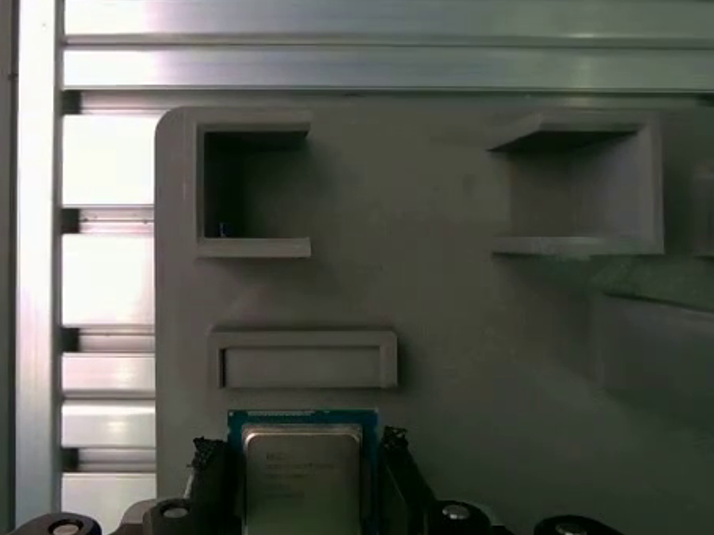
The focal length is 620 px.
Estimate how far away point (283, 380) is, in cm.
19.1
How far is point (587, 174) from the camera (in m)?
0.189
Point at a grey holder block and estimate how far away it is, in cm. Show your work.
Pixel: (582, 168)
Edge pixels: (510, 185), (660, 181)
Span in the image = sqrt((660 - 510)^2 + (185 - 181)^2) = 150 px
Physical span: about 4.6 cm
Depth = focal length * physical span / span in the image = 620 * 4.6 / 150 = 19.0 cm
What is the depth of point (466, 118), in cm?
20.2
